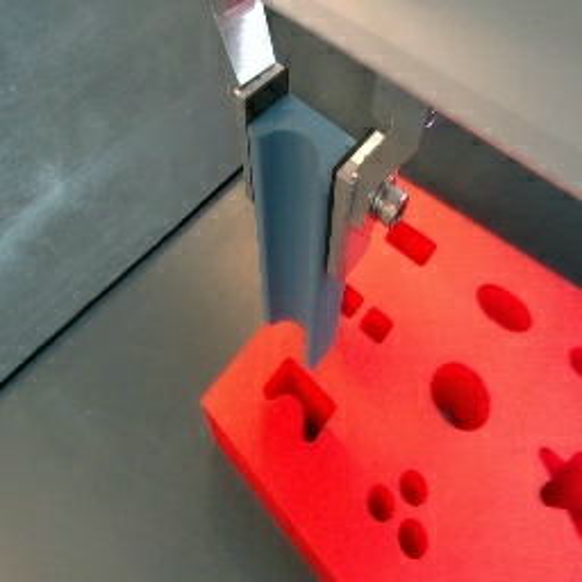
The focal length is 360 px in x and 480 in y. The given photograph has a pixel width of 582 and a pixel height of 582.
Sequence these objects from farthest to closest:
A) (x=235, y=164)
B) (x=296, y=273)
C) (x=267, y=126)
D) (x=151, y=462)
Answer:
(x=235, y=164) > (x=151, y=462) > (x=296, y=273) > (x=267, y=126)

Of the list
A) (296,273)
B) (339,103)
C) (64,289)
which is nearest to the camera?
(296,273)

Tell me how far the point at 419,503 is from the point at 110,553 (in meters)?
0.196

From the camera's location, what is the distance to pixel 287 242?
158 millimetres

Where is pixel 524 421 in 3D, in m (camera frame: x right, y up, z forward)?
(0.145, -0.059, 0.212)

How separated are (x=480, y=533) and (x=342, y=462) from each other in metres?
0.076

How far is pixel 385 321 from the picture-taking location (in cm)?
25.3

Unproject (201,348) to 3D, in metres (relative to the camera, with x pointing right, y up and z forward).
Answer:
(-0.070, -0.037, 0.299)

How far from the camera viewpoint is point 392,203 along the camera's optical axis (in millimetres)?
105

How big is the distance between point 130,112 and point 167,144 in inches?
1.57

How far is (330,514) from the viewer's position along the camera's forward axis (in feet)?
0.628

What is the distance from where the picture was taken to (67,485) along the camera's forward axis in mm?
250

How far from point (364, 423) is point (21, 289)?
28.8 cm

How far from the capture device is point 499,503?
0.191 meters

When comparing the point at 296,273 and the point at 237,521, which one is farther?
the point at 237,521

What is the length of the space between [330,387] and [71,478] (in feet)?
0.630

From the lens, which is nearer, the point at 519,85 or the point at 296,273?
the point at 519,85

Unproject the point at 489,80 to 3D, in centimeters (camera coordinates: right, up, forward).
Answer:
(3.7, 2.9, 6.4)

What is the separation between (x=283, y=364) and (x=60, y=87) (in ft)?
0.927

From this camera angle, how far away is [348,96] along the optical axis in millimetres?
442

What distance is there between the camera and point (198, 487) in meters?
0.247

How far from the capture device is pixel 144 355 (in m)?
0.297

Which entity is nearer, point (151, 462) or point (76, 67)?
point (151, 462)
